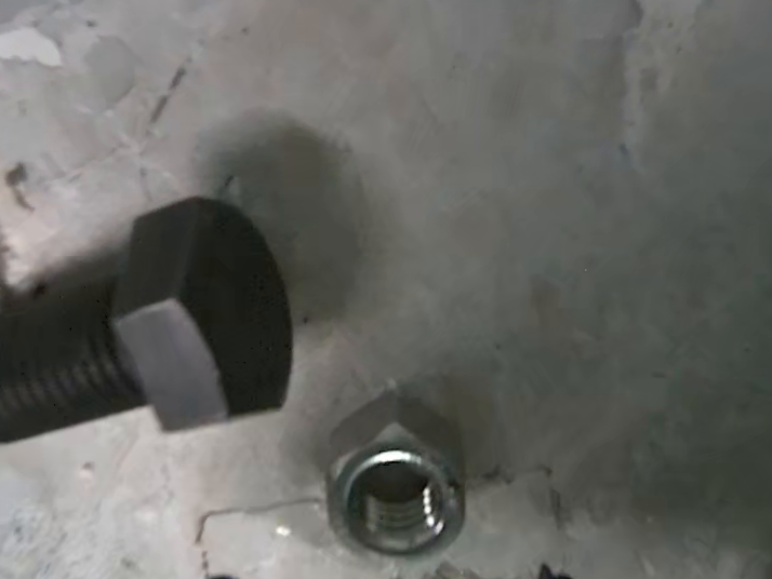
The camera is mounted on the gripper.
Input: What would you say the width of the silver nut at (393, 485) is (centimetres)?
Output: 1.9 centimeters
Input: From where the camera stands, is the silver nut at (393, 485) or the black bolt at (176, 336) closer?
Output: the black bolt
